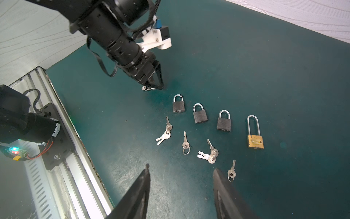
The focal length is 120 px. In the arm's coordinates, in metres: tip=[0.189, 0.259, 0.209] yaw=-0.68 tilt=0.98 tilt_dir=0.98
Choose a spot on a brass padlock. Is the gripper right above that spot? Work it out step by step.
Brass padlock: at (255, 141)
Spot straight below the gripper: (192, 177)
Offset right in the picture ≈ 0.141 m
Offset up in the picture ≈ 0.064 m
Picture right, in the arm's axes = (cos(yaw), sin(yaw)) = (cos(-0.68), sin(-0.68)) = (0.778, -0.629)
Picture up, in the arm's axes = (-sin(yaw), cos(yaw)) = (0.629, 0.778)
Move = offset right × picture right + offset up × picture up = 0.141 × (0.778, -0.629) + 0.064 × (0.629, 0.778) = (0.150, -0.039) m
Goal = tip + move = (0.189, 0.259) + (0.150, -0.039) = (0.339, 0.220) m
Distance to move = √(0.150² + (-0.039)²) = 0.155 m
Lined up (within 0.02 m)? 0.155 ≥ 0.02, so no
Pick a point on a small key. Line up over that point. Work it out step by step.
Small key: at (232, 170)
Spot straight below the gripper: (192, 177)
Offset right in the picture ≈ 0.084 m
Offset up in the picture ≈ 0.010 m
Picture right, in the arm's axes = (cos(yaw), sin(yaw)) = (cos(-0.68), sin(-0.68)) = (0.778, -0.629)
Picture up, in the arm's axes = (-sin(yaw), cos(yaw)) = (0.629, 0.778)
Move = offset right × picture right + offset up × picture up = 0.084 × (0.778, -0.629) + 0.010 × (0.629, 0.778) = (0.072, -0.045) m
Goal = tip + move = (0.189, 0.259) + (0.072, -0.045) = (0.261, 0.214) m
Distance to move = √(0.072² + (-0.045)²) = 0.085 m
Lined up already (within 0.02 m)? 0.085 ≥ 0.02, so no
